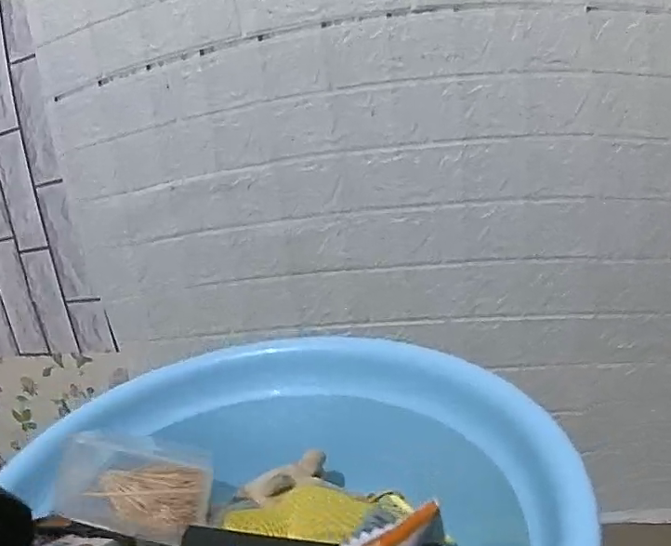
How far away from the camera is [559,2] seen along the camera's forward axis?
56.3 cm

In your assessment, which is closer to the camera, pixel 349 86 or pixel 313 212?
pixel 349 86

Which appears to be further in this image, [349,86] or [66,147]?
[66,147]

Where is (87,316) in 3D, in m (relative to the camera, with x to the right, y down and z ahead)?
(-0.384, 0.054, 0.831)

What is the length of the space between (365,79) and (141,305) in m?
0.447

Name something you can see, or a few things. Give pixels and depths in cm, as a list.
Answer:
- toothpick box [138,483]: 22.5 cm
- basin [555,526]: 16.7 cm

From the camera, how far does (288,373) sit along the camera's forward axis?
0.998 ft

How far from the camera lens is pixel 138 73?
0.677m

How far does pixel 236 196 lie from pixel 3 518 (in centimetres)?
64.4

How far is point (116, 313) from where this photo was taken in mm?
818

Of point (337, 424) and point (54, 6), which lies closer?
point (337, 424)

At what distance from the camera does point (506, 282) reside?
697mm

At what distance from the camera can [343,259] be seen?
72.7cm

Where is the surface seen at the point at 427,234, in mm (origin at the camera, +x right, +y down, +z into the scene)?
(112, -49, 695)

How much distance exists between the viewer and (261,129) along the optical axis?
0.683 meters

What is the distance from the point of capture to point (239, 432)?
11.80 inches

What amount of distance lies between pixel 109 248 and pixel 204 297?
16.1 centimetres

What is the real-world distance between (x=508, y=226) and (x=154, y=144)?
454mm
